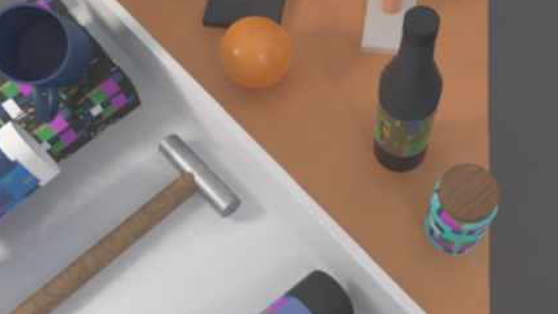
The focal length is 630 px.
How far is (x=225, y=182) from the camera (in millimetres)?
706

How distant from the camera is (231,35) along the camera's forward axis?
710mm

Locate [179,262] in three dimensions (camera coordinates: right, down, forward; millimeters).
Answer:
(-102, 109, 671)

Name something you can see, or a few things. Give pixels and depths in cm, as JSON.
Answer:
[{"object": "mug", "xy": [38, 51], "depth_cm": 68.9}, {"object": "jar", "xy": [461, 208], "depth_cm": 56.0}, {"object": "hammer", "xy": [88, 266], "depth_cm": 65.3}]

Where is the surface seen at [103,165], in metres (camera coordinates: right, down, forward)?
(-0.196, 0.009, 0.730)

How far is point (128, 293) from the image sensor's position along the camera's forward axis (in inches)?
26.04

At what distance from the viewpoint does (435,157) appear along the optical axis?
699mm

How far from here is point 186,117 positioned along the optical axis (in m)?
0.74

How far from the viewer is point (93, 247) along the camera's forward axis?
0.66 m

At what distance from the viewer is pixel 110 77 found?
2.304 ft

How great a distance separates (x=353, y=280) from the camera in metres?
0.59
